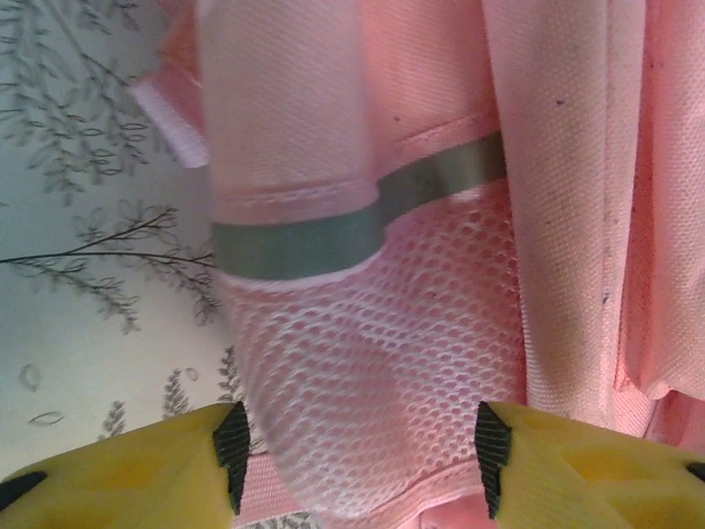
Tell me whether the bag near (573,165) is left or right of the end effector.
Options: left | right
right

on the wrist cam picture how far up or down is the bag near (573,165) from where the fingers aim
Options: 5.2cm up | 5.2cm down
5.2cm up

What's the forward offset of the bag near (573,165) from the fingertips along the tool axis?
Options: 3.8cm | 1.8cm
1.8cm

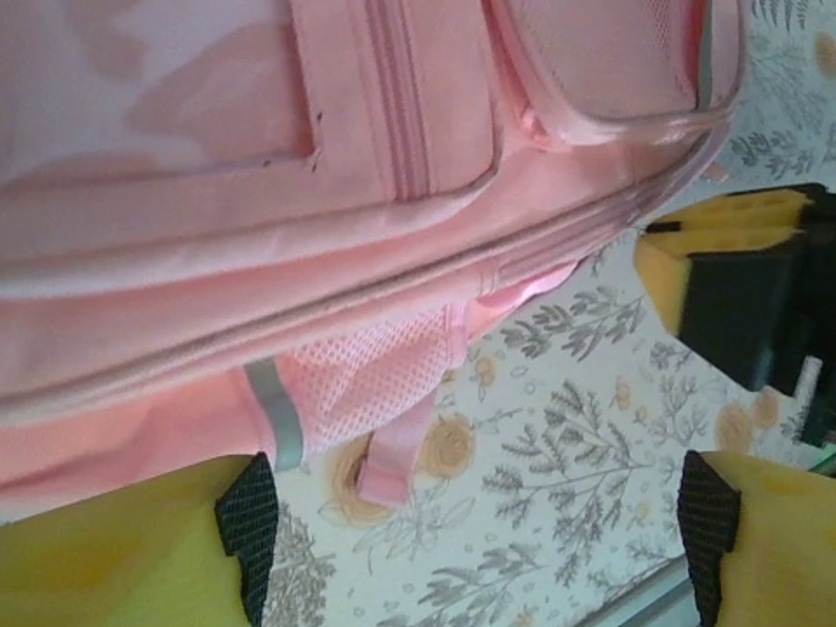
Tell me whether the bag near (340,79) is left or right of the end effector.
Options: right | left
left

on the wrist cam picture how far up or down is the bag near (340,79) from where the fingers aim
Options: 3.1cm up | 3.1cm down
3.1cm up

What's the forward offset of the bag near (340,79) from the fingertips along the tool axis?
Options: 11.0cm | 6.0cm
11.0cm

